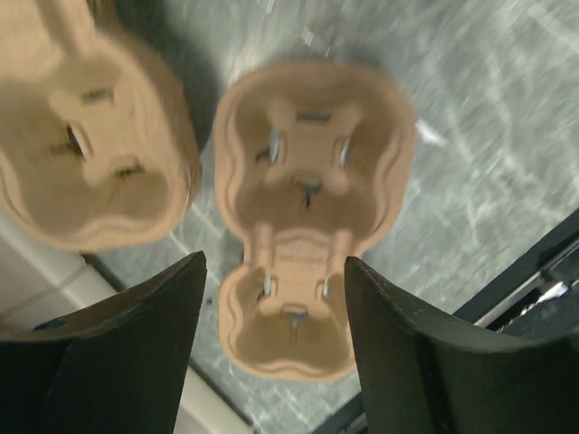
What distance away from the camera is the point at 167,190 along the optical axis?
7.09 inches

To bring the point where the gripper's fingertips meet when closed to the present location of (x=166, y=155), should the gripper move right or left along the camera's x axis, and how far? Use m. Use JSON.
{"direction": "left", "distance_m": 0.052}

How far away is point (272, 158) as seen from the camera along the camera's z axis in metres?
0.232

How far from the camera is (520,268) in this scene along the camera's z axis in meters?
0.261

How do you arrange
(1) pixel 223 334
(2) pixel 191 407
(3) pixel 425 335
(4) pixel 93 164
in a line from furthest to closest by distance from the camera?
(2) pixel 191 407
(1) pixel 223 334
(4) pixel 93 164
(3) pixel 425 335

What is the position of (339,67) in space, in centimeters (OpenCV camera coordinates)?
(2.5, -7.4, 17.1)

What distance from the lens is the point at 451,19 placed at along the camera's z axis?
193 mm

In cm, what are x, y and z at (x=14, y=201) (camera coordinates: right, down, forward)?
(-14.3, -0.9, 18.2)

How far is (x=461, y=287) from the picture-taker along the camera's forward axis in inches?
10.59

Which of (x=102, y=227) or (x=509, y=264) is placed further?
(x=509, y=264)

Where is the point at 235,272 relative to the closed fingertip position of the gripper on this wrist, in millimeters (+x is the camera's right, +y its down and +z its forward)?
(-27, 16, 73)

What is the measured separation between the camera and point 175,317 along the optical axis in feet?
0.356

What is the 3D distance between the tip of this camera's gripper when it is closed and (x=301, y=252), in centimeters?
6.3

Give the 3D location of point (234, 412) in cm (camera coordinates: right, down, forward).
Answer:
(-5.3, 19.0, 34.5)

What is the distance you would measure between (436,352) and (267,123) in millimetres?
183

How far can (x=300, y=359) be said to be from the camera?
0.258m

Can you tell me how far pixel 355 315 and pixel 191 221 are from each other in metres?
0.166

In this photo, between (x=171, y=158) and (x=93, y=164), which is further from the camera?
(x=93, y=164)

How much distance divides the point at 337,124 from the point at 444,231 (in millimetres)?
108

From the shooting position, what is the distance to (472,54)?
0.199 metres

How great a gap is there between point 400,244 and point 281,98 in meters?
0.134

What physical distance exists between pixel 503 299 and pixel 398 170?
0.549ft

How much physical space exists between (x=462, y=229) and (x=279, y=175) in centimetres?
13.4

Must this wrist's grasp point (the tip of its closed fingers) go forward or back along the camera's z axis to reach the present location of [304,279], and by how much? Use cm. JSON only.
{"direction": "forward", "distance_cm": 7.1}

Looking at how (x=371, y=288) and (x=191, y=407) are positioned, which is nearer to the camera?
(x=371, y=288)

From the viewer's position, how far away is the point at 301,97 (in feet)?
0.635

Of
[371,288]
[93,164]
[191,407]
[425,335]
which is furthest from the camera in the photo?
[191,407]
